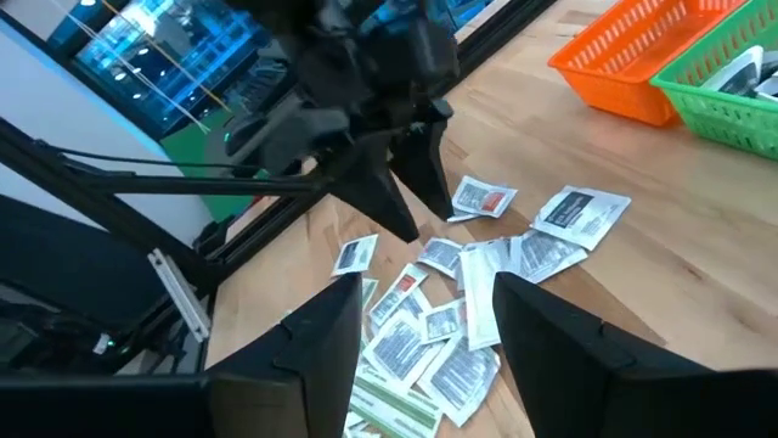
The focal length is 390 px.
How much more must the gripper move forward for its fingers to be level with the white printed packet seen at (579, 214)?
18.4 centimeters.
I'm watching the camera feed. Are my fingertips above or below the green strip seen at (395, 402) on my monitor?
Above.
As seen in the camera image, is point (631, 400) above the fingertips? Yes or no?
No.
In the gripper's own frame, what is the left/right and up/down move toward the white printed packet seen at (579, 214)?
Right: 12.8 centimeters, then down: 4.6 centimeters.
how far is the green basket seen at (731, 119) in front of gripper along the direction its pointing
14.4 centimeters.
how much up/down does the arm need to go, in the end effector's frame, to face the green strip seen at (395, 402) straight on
Down: 17.1 centimeters.
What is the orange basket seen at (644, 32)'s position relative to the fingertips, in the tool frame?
Right: 21.9 centimeters, then up: 9.0 centimeters, then forward: 30.3 centimeters.
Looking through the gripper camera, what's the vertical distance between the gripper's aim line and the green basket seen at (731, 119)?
Up: 2.9 centimeters.
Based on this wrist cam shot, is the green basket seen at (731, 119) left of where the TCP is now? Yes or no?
No.
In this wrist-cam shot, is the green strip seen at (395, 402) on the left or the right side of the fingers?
Left.
